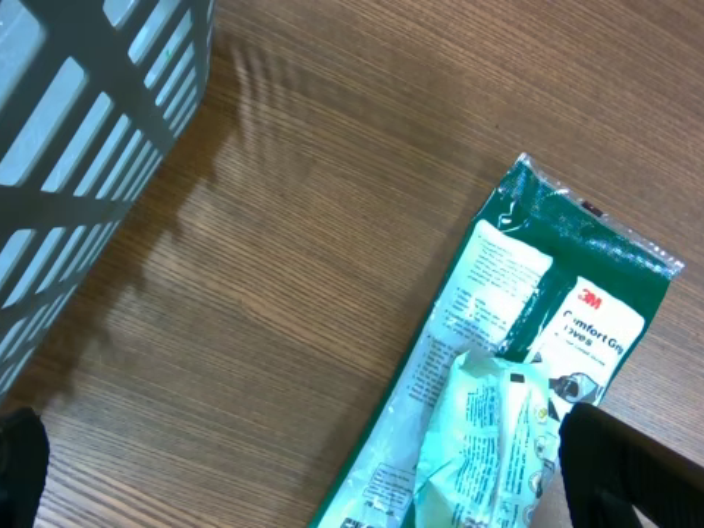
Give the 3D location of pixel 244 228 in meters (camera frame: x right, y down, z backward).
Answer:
(-0.064, -0.021, -0.279)

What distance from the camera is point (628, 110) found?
322mm

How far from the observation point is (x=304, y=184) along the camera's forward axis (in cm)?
28.5

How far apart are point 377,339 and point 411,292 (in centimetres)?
3.6

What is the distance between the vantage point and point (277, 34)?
0.278m

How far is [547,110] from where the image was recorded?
31.1cm

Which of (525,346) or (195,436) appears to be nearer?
(195,436)

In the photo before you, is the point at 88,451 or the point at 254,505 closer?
the point at 88,451

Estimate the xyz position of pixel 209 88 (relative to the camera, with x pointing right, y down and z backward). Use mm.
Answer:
(-84, -102, -272)

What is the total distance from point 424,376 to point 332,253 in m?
0.091

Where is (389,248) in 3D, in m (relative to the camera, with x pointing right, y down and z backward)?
(0.022, -0.010, -0.297)

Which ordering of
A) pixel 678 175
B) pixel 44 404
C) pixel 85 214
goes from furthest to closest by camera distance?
pixel 678 175 → pixel 44 404 → pixel 85 214

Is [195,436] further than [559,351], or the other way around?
[559,351]

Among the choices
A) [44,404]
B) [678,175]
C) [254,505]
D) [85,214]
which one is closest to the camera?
[85,214]

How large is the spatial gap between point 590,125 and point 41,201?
31.4 cm

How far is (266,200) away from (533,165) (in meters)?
0.170

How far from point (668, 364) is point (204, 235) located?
31.9 cm

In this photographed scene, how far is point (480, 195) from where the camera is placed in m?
0.306

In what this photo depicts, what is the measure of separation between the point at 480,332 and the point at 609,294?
0.088m

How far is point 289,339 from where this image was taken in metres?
0.287

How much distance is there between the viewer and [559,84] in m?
0.312

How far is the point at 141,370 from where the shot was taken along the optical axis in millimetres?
272

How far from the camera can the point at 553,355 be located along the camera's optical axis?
304mm
